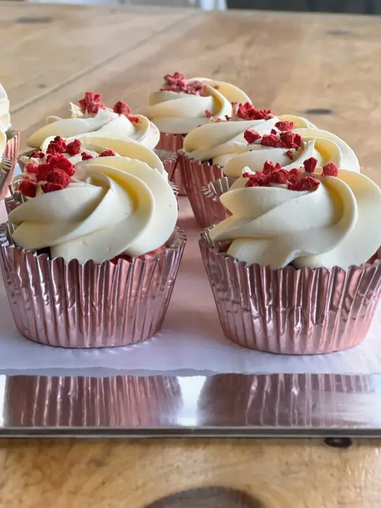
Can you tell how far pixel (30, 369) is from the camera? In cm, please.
47.3
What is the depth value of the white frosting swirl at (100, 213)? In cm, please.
48.7
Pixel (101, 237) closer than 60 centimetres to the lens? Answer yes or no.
Yes
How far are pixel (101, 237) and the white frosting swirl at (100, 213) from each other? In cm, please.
1.0
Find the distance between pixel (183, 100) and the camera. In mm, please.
697
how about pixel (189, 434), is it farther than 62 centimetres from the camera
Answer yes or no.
No
